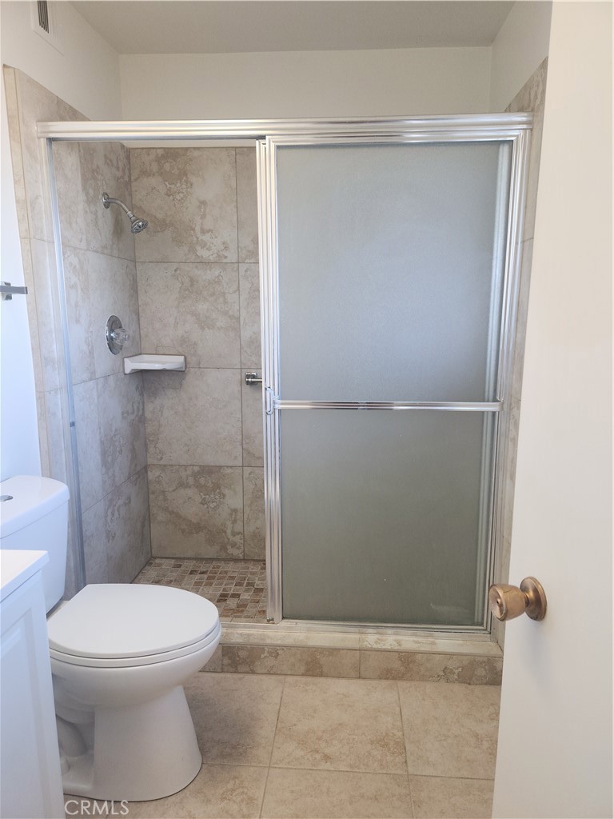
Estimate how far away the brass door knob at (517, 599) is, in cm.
78.7
